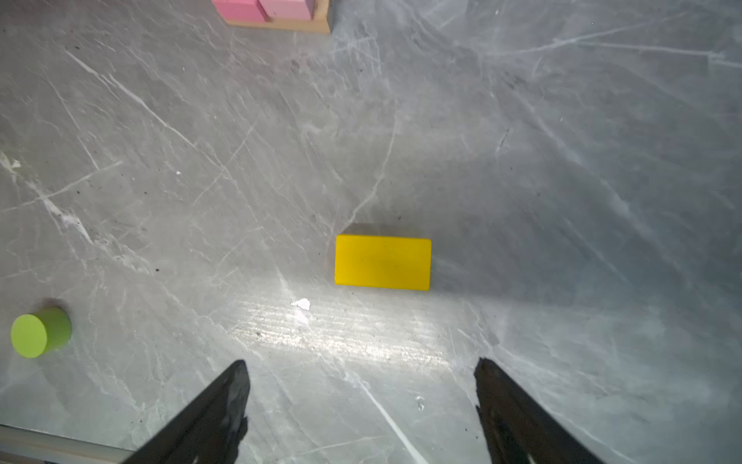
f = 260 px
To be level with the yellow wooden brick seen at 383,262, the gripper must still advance 75 millimeters.
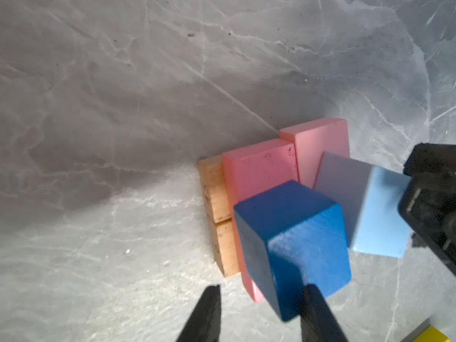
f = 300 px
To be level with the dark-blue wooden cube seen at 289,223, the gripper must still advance 11 millimeters.
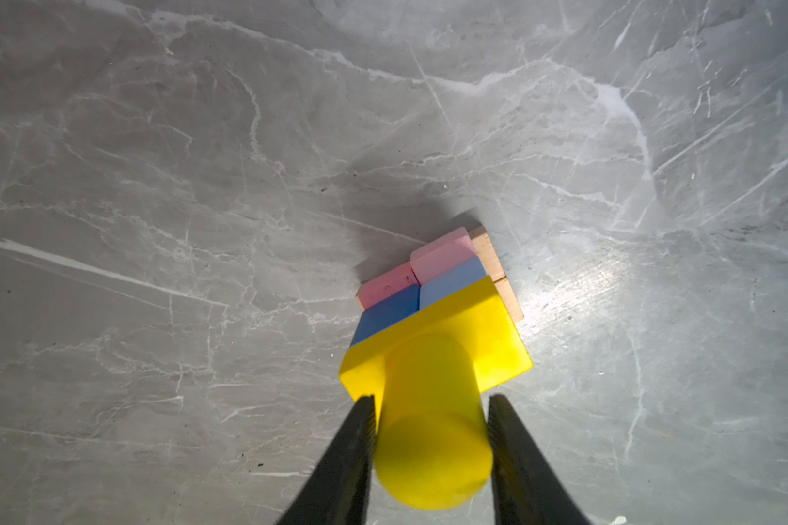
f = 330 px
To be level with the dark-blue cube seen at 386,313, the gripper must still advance 46 millimeters.
